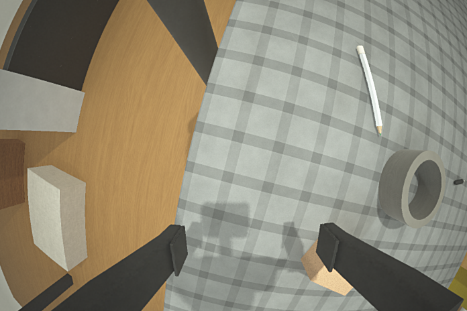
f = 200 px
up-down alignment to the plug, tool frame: Up by 0.009 m.
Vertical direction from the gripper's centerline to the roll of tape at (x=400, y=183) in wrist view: Up.
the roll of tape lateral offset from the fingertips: Right by 0.173 m.
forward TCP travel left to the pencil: 0.087 m.
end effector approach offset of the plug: 0.073 m.
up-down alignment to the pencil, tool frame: Up by 0.136 m.
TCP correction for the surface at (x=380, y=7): Right by 0.218 m / up by 0.292 m.
